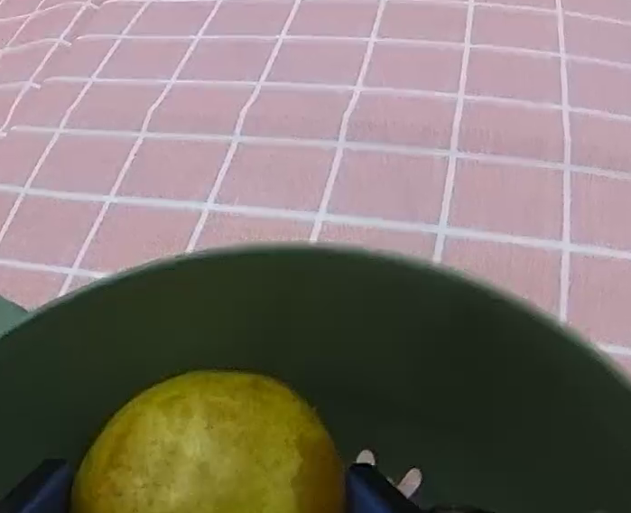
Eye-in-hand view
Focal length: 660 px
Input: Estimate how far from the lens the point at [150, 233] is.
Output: 10.7 inches
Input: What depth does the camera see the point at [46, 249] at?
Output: 10.8 inches
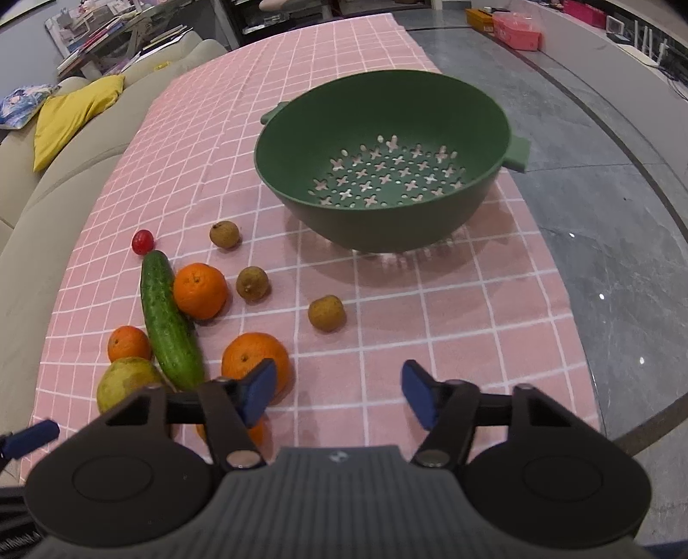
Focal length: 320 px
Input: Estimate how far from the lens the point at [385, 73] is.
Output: 10.3 inches
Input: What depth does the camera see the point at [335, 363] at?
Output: 8.7 inches
